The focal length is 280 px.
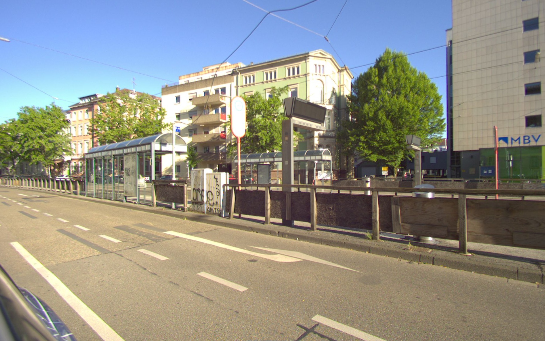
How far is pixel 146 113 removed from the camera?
48.3 meters

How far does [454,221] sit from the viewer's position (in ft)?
15.5

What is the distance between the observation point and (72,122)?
60.9 meters

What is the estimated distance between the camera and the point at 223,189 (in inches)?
345

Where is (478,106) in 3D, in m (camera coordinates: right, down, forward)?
(23.91, -6.90, 32.19)

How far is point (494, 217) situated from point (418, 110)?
27796mm

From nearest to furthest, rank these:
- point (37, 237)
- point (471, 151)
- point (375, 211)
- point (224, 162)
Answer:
1. point (375, 211)
2. point (37, 237)
3. point (471, 151)
4. point (224, 162)

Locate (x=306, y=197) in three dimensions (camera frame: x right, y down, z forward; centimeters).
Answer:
(89, 64, 666)

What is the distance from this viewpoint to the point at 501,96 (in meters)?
30.9

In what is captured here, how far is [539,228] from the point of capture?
4.02m

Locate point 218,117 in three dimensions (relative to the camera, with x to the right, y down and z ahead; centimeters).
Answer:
(-707, -723, 4039)

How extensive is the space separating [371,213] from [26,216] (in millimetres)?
11926

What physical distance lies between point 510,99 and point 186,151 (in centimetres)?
3515

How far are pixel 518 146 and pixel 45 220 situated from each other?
3545 cm

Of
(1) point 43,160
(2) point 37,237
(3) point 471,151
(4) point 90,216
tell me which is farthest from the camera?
(1) point 43,160

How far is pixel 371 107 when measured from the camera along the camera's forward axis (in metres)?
30.3

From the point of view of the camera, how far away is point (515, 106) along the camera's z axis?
30094 mm

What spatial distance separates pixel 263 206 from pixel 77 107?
66.5m

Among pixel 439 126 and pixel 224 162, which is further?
pixel 224 162

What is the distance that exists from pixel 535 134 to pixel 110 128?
53956mm

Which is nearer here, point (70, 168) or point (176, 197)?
point (176, 197)

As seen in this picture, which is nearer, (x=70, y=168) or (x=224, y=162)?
(x=224, y=162)

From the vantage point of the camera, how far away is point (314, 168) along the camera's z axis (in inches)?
799
